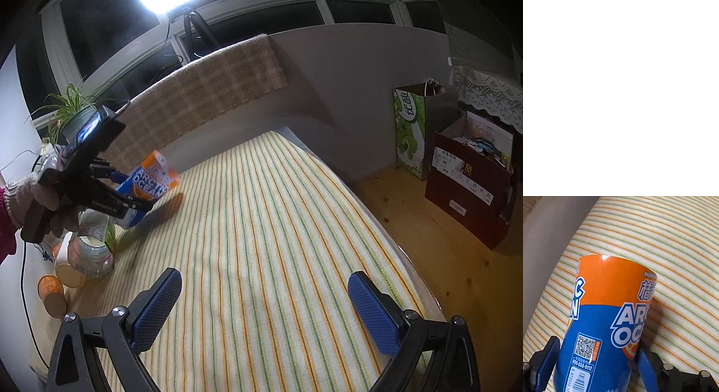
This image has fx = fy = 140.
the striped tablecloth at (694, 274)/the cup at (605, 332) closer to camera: The cup.
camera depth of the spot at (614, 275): 0.08 meters.
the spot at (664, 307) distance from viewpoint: 0.13 meters.
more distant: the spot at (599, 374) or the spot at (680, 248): The spot at (680, 248).
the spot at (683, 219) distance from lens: 0.14 meters.
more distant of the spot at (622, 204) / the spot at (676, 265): The spot at (622, 204).
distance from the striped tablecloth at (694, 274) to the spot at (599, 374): 0.13 meters.
